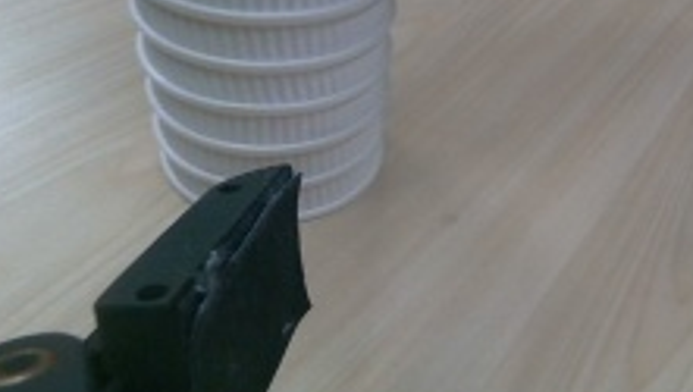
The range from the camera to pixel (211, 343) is 74 millimeters.
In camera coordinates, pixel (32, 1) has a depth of 325 millimeters.
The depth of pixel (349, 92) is 207 millimeters.
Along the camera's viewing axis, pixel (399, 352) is 199 millimeters out.
